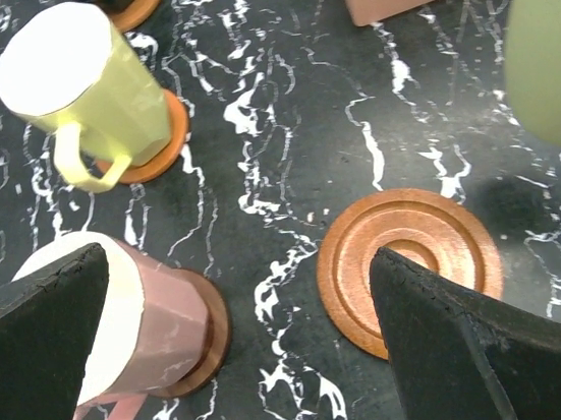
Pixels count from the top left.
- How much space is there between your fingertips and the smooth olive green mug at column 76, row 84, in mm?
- ~170 millimeters.
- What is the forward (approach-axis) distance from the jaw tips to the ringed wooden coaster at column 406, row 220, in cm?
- ~9.1 centimeters.
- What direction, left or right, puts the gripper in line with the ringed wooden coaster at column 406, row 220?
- Right.
